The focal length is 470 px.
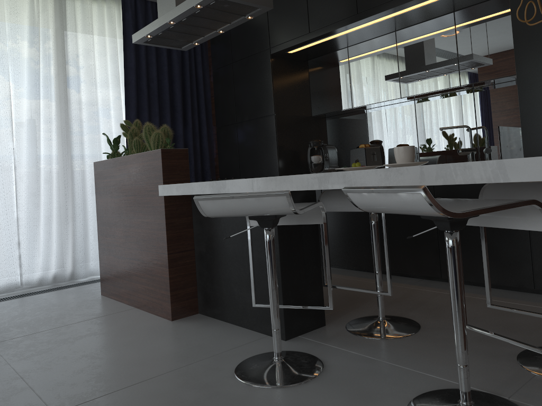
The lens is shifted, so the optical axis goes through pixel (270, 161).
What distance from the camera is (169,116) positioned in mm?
4557

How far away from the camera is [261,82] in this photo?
4305 millimetres

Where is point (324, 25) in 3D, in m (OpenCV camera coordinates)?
(0.42, -1.08, 3.71)

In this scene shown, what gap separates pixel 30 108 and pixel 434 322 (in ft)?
11.2

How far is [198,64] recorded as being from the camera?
16.0ft

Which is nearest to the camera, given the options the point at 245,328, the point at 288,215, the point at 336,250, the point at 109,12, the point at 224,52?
the point at 288,215

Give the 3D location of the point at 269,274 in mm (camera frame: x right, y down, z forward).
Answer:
(-7, 447, 1853)

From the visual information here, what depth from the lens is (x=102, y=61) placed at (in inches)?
168

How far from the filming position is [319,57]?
4396 millimetres

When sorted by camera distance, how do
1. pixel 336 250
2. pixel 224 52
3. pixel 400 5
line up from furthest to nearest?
pixel 224 52, pixel 336 250, pixel 400 5

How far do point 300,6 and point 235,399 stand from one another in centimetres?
314

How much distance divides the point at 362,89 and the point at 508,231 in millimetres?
1785

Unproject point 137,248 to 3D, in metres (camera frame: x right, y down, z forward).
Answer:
(-0.83, 0.54, 2.90)

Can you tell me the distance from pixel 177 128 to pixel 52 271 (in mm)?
1706

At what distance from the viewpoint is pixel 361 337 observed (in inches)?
84.1

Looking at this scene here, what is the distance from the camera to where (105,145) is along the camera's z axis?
425 cm

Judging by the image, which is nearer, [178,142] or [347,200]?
[347,200]

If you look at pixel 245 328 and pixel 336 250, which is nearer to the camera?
pixel 245 328

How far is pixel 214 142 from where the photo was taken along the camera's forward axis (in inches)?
194

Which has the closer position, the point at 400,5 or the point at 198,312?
the point at 198,312

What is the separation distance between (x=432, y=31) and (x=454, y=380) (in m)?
2.63

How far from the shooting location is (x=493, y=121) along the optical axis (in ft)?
11.1

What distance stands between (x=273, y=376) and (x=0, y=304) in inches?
98.1
